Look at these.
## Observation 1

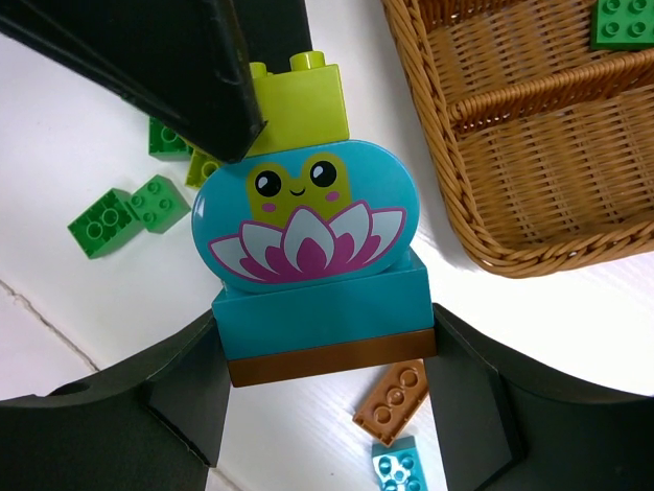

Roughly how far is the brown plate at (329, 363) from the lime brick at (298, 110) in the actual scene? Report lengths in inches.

2.9 in.

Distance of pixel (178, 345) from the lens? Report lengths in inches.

3.9 in.

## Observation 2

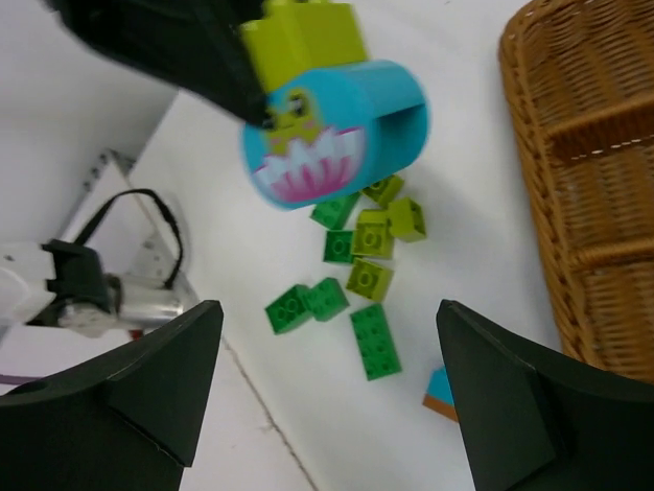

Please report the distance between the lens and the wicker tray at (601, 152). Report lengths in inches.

11.5 in.

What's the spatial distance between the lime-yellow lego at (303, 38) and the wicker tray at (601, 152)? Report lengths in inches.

10.5 in.

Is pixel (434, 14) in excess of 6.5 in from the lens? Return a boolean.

True

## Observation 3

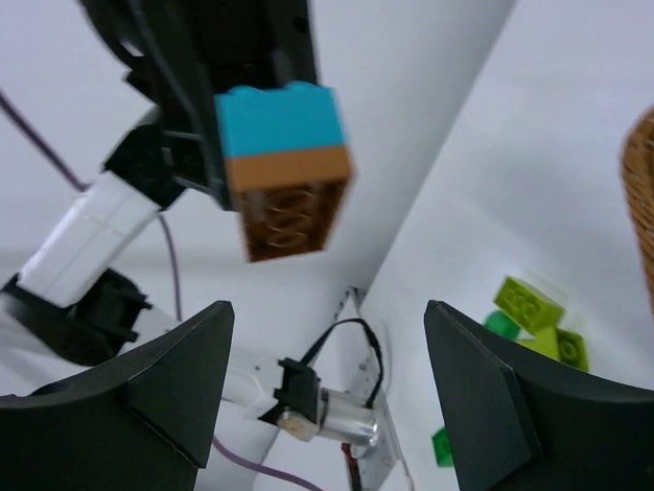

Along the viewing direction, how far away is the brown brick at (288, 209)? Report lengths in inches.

4.8 in.

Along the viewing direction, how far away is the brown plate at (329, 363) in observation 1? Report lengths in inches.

4.8 in.

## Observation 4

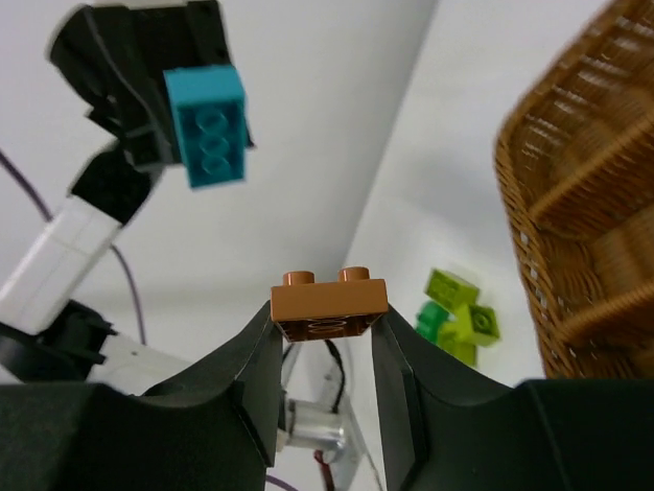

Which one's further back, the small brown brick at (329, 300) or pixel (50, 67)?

Pixel (50, 67).

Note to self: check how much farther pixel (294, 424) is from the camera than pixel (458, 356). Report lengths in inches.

7.7 in.

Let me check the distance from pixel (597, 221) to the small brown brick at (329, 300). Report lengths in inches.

9.7 in.

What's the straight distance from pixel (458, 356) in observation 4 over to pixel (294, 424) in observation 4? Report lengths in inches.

11.7 in.

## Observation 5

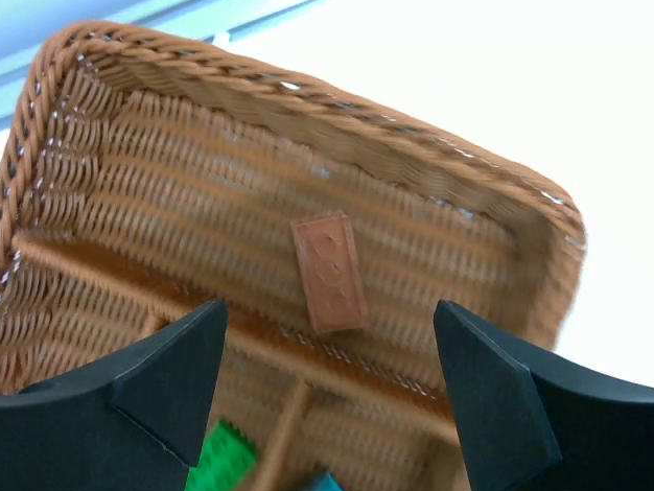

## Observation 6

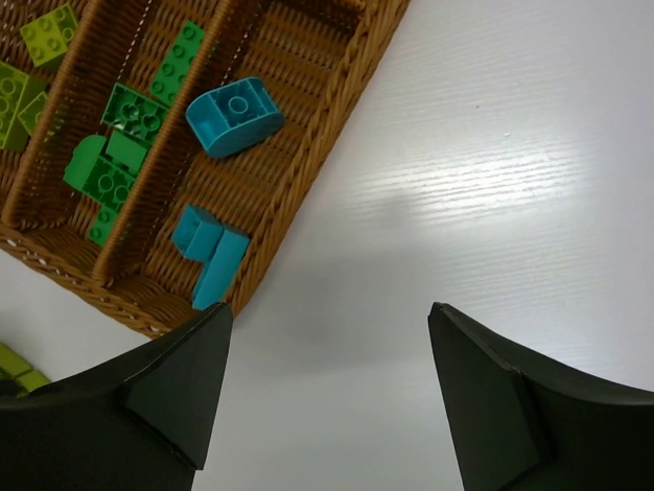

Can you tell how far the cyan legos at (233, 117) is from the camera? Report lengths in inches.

11.2 in.

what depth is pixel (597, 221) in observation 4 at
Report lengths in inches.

10.8 in.

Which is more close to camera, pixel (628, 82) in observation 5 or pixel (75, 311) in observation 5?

Pixel (628, 82) in observation 5.

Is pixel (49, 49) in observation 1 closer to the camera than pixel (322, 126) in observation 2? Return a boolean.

True

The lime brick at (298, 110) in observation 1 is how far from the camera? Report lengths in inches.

4.2 in.

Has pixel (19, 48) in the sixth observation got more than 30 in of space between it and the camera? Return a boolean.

False

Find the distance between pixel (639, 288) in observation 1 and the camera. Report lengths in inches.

10.8 in.

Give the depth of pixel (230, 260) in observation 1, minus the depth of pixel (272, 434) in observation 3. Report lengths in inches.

-36.9 in.

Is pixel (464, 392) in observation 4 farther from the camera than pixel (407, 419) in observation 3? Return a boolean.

False

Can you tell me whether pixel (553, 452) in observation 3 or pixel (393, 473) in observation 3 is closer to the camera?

Pixel (553, 452) in observation 3.

